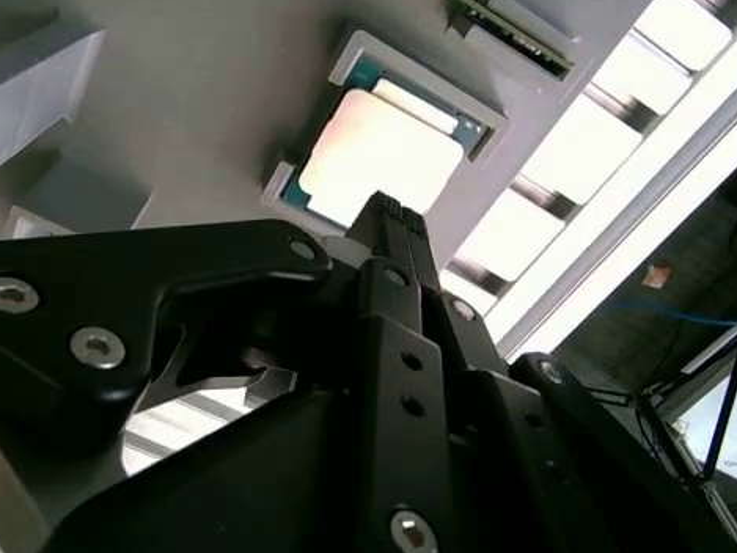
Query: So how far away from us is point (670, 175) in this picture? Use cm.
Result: 23.0
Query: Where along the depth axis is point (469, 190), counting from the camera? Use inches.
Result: 8.8
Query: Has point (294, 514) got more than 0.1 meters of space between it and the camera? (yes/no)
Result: No
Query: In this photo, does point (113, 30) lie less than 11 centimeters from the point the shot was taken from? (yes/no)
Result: No
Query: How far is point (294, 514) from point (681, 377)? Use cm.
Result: 131.6
